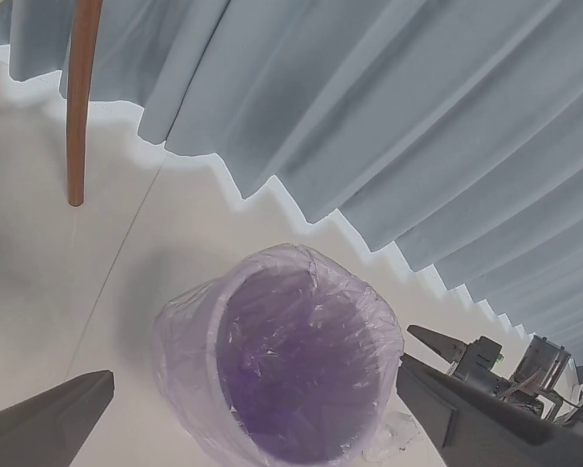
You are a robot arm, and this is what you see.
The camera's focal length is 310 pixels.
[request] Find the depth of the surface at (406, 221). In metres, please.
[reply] 0.750 m
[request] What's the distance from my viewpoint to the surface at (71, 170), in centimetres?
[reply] 38.3 cm
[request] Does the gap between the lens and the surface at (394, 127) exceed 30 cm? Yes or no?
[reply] yes
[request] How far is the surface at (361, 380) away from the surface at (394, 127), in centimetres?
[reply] 44.5 cm
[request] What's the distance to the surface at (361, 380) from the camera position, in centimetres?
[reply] 34.9 cm
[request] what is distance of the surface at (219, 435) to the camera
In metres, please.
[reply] 0.234 m
